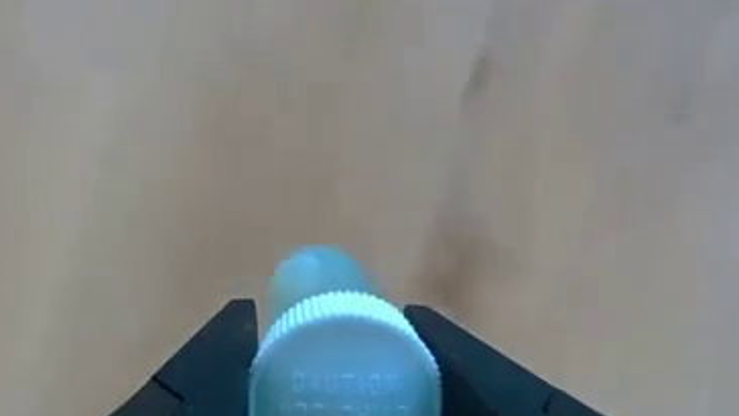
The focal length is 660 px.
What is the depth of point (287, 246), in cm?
27.7
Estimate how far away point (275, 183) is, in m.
0.276
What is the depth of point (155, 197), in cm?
27.5
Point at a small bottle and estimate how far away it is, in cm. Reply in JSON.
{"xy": [333, 386], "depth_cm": 8.0}
